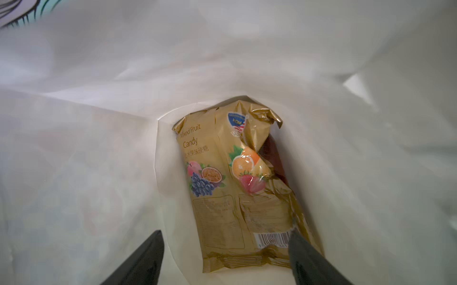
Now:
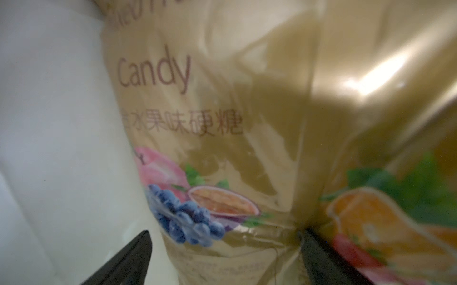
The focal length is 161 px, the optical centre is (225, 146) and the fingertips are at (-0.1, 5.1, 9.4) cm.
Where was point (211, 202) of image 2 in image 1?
[208, 176]
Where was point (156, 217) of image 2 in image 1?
[191, 188]
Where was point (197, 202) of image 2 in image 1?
[204, 178]
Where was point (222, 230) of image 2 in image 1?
[213, 187]
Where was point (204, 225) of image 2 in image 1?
[208, 184]
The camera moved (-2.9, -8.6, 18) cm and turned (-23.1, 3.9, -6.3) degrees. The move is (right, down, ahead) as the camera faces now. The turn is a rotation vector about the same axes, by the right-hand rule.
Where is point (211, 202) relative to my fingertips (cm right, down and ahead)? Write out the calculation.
In image 1: (208, 176)
Lens distortion: small
Without the rotation = (208, 176) rotated by (23.1, -3.9, 6.3) degrees = (197, 108)
Shift in y = 108 - 202 = -94 px
Pixels from centre = 108 - 146 = -38 px
Depth = (focal length · move down - pixels from centre · move ahead) / shift = (161 · (-8.6) - (-38) · 18) / (-94) = (-1384.6 - (-684)) / (-94) = -700.6 / (-94) = 7.5 cm
Right of the camera ≈ -0.6 cm
Down from the camera ≈ 2.4 cm
From the fingertips = (right, down, depth) - fingertips = (-0.6, 2.4, 7.5) - (-0.1, 5.1, 9.4) = (-0.5, -2.7, -1.9) cm
If I closed now, would that point be between the fingertips? no
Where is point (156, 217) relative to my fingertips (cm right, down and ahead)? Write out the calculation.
In image 1: (191, 188)
Lens distortion: small
Without the rotation = (191, 188) rotated by (23.1, -3.9, 6.3) degrees = (179, 118)
Shift in y = 118 - 217 = -99 px
Pixels from centre = 118 - 146 = -28 px
Depth = (focal length · move down - pixels from centre · move ahead) / shift = (161 · (-8.6) - (-28) · 18) / (-99) = (-1384.6 - (-504)) / (-99) = -880.6 / (-99) = 8.9 cm
Right of the camera ≈ -3.8 cm
Down from the camera ≈ 3.7 cm
From the fingertips = (right, down, depth) - fingertips = (-3.8, 3.7, 8.9) - (-0.1, 5.1, 9.4) = (-3.7, -1.4, -0.5) cm
If I closed now, would that point be between the fingertips? maybe
